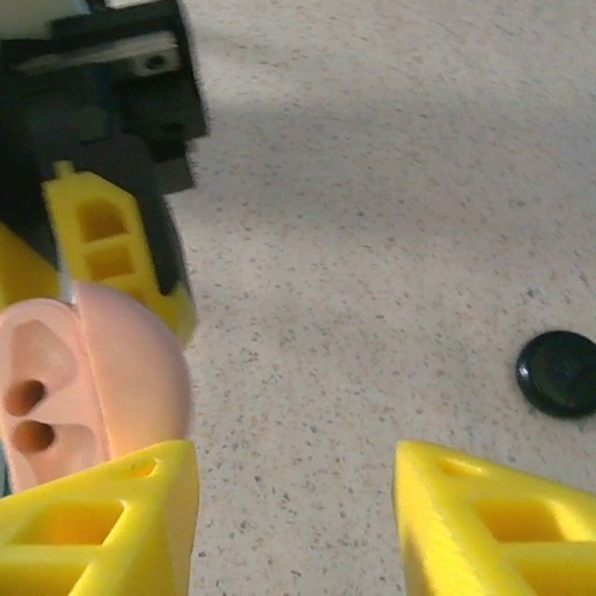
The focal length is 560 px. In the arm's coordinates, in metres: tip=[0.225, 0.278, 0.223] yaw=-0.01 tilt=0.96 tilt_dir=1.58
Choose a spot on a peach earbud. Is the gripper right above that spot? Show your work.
Peach earbud: at (67, 390)
Spot straight below the gripper: (308, 533)
Gap right in the image: about -0.047 m
Gap up in the image: about 0.018 m
Image right, in the arm's axes = (cos(yaw), sin(yaw)) = (cos(-0.01), sin(-0.01)) = (1.000, -0.010)
Image up, in the arm's axes = (-sin(yaw), cos(yaw)) = (0.010, 1.000)
Move = gap right * image right + gap up * image up = -0.047 * (1.000, -0.010) + 0.018 * (0.010, 1.000) = (-0.047, 0.018) m
New position = tip + move = (0.225, 0.278) + (-0.047, 0.018) = (0.178, 0.296) m
Length of the move = sqrt((-0.047)^2 + 0.018^2) = 0.050 m
Lined up (within 0.02 m)? 0.050 >= 0.02, so no
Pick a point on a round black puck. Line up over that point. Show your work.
Round black puck: at (562, 370)
Spot straight below the gripper: (308, 533)
Gap right in the image: about 0.135 m
Gap up in the image: about 0.074 m
Image right, in the arm's axes = (cos(yaw), sin(yaw)) = (cos(-0.01), sin(-0.01)) = (1.000, -0.010)
Image up, in the arm's axes = (-sin(yaw), cos(yaw)) = (0.010, 1.000)
Move = gap right * image right + gap up * image up = 0.135 * (1.000, -0.010) + 0.074 * (0.010, 1.000) = (0.136, 0.073) m
New position = tip + move = (0.225, 0.278) + (0.136, 0.073) = (0.361, 0.351) m
Length of the move = sqrt(0.136^2 + 0.073^2) = 0.154 m
Lined up before moving (within 0.02 m)? 0.154 >= 0.02, so no
